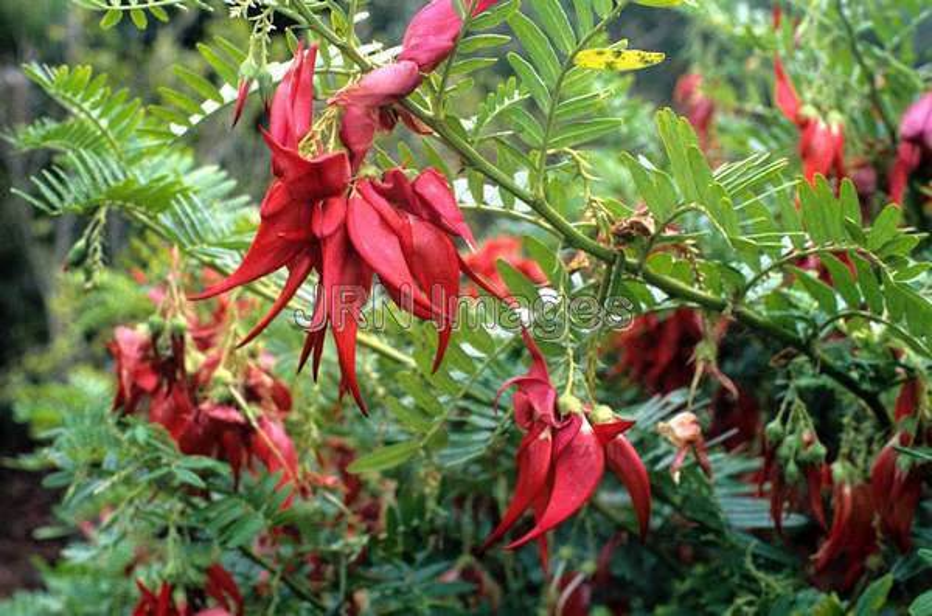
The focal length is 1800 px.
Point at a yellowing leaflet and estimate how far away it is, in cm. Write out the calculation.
Pixel: (619, 59)
Edge pixels: (575, 59), (665, 56)
Apparent size = √((665 - 575)² + (59 - 56)²) = 90 px
Actual size ≈ 2.6 cm
Distance = focal length · actual size / apparent size = 1800 · 2.6 / 90 = 52.0 cm
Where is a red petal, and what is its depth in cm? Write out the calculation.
Pixel: (345, 301)
Edge pixels: (339, 230), (364, 411)
Apparent size = √((364 - 339)² + (411 - 230)²) = 183 px
Actual size ≈ 4.8 cm
Distance = focal length · actual size / apparent size = 1800 · 4.8 / 183 = 47.2 cm
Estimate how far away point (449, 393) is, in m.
0.64
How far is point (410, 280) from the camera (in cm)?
47.4
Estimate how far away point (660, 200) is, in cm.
54.4
